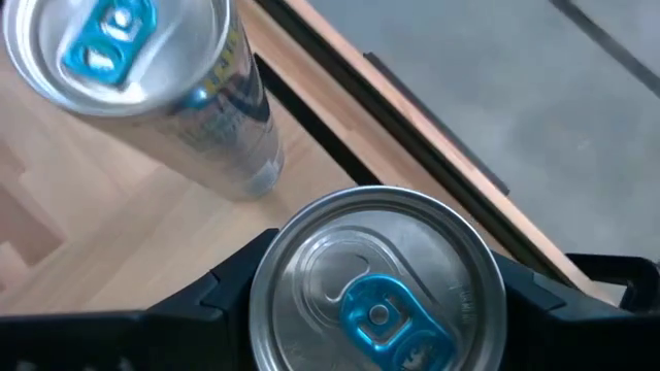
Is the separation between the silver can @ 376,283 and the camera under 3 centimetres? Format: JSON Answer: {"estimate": false}
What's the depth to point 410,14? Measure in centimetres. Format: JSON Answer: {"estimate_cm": 137.7}
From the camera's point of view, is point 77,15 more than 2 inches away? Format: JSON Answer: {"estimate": true}
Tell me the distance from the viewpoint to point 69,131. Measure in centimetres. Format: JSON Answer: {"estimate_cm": 35.4}
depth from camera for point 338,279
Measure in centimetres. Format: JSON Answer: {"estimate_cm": 7.3}
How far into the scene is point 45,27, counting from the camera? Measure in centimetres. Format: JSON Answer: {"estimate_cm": 7.7}
